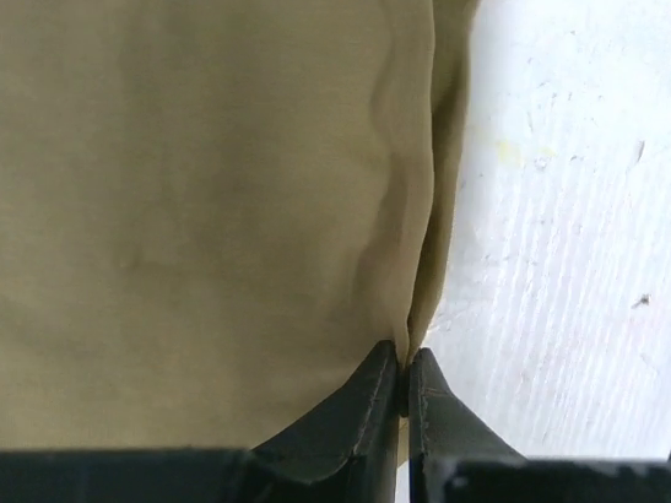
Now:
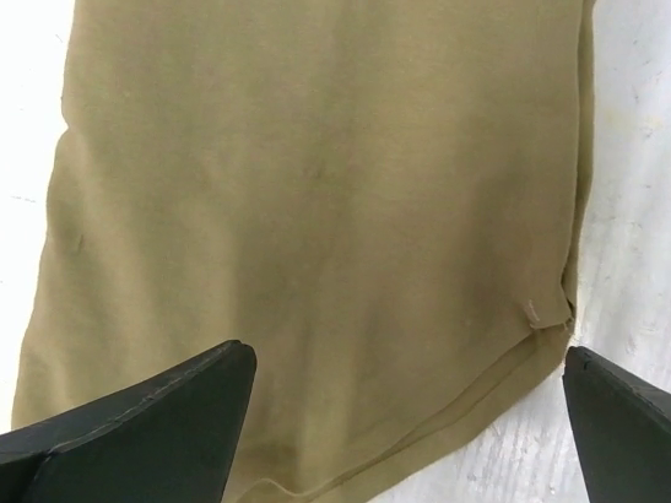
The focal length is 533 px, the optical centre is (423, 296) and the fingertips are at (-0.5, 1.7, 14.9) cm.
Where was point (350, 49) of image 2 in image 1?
[151, 92]
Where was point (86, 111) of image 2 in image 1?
out of view
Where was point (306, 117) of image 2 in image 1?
[100, 191]
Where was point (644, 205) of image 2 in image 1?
[538, 242]
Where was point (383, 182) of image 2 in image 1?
[226, 259]
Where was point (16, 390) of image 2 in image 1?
out of view
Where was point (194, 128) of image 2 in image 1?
out of view
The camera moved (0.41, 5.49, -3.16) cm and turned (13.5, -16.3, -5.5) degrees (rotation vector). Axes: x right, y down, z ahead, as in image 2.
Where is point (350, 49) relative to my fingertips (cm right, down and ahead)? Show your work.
Match in image 1: (151, 92)
Lens distortion: small
Without the rotation = (151, 92) rotated by (-13.5, 16.3, 5.5) degrees = (344, 224)
Shift in y = 224 - 49 = 175 px
Pixels from centre = 224 - 296 = -72 px
Depth = (focal length × move down - pixels from centre × move ahead) / shift = (533 × 5.49 - (-72) × (-3.16)) / 175 = (2926.17 - 227.52) / 175 = 2698.65 / 175 = 15.4 cm
Right of the camera = (x - centre x) × depth / focal length = (350 - 423) × 15.4 / 533 = -2.1 cm
Down from the camera = (y - centre y) × depth / focal length = (49 - 296) × 15.4 / 533 = -7.1 cm
Offset = (right, down, depth) - fingertips = (-2.1, -7.1, 15.4) - (-0.5, 1.7, 14.9) = (-1.6, -8.8, 0.5) cm
Between the fingers? no
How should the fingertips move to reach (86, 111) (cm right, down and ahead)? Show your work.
Match in image 1: out of view, so can't triangulate
Depth ≈ 15.4 cm
Right of the camera ≈ -9.9 cm
Down from the camera ≈ -5.4 cm
Offset = (right, down, depth) - fingertips = (-9.9, -5.4, 15.4) - (-0.5, 1.7, 14.9) = (-9.4, -7.1, 0.5) cm
Between the fingers? no
